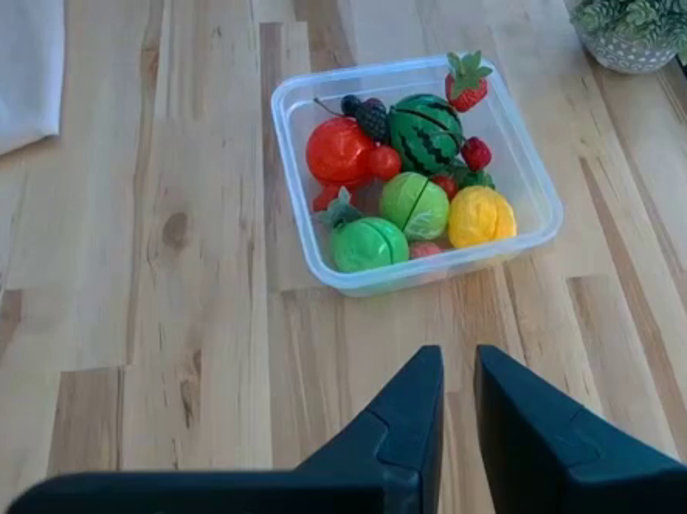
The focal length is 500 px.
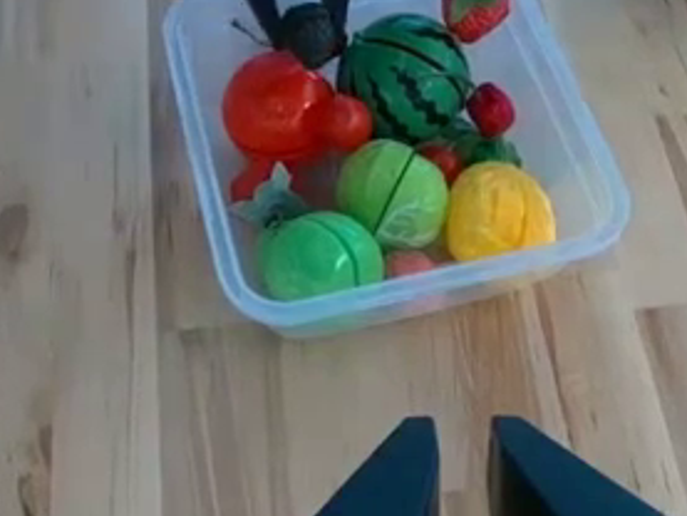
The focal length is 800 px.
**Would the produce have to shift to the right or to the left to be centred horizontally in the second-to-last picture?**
left

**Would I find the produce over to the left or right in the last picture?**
right

